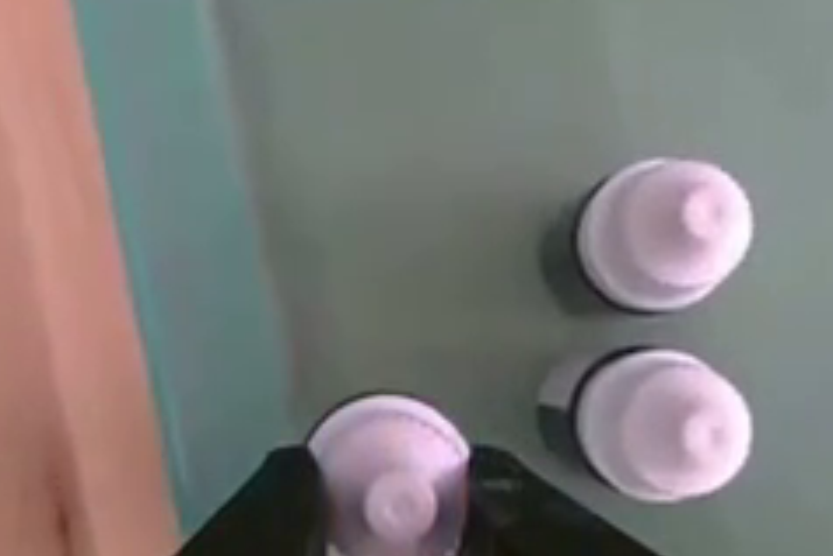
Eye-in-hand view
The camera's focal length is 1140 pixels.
Query: Is the white bottle seen at [666, 222] wider than what fits between fingers that open to 9 millimeters? Return JSON.
Result: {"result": true}
Query: Which way sideways should the white bottle seen at [666, 222] move so that it sits halfway across the photo horizontally? Return JSON.
Result: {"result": "left"}
Query: For moving the white bottle seen at [666, 222] to the small bottle seen at [642, 414], state the direction in the image: up or down. Return JSON.
Result: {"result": "down"}
Query: For the small bottle seen at [642, 414] to end up horizontally centred in the image, which way sideways does it need to move? Return JSON.
Result: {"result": "left"}
